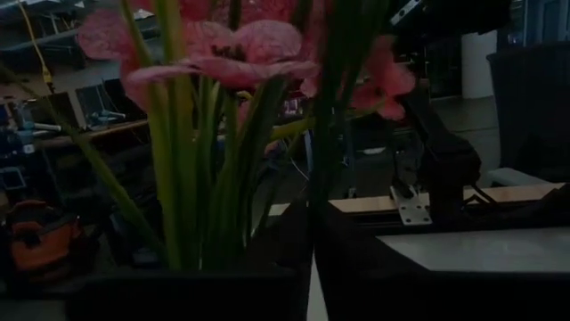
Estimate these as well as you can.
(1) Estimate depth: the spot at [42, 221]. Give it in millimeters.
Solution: Approx. 2076mm.
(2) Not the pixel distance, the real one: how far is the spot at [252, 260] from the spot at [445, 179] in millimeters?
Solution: Approx. 515mm.
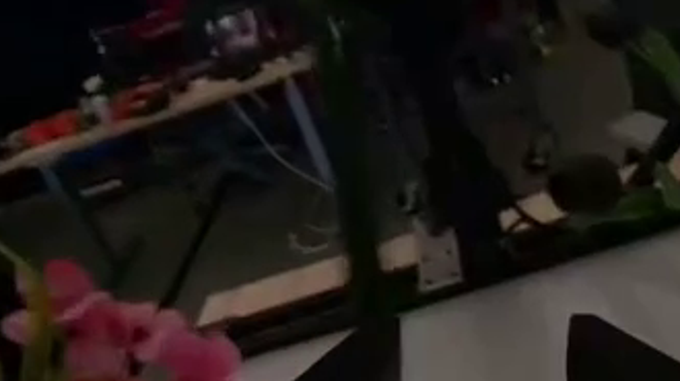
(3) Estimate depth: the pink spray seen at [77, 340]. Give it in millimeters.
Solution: Approx. 226mm.
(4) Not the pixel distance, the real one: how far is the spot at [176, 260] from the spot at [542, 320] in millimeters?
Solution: Approx. 2906mm.
